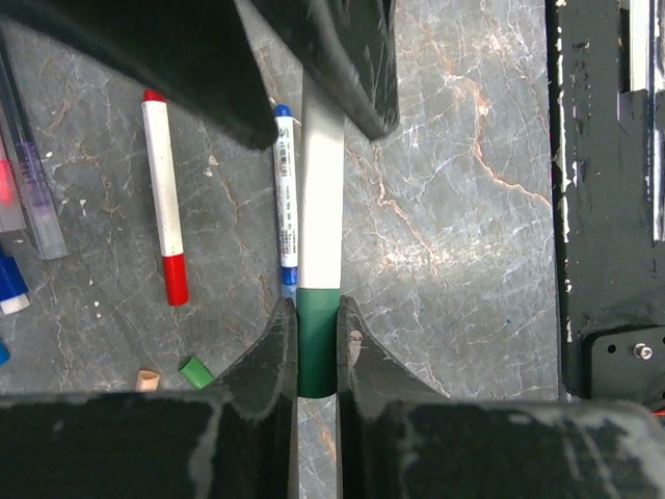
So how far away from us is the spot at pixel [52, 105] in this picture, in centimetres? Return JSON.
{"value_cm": 24.7}
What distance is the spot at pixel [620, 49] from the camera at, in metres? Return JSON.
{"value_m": 0.279}
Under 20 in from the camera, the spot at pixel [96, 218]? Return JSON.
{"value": true}
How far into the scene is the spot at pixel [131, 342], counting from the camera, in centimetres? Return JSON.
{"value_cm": 27.2}
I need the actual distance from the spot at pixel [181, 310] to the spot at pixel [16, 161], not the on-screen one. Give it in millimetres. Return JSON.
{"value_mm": 122}
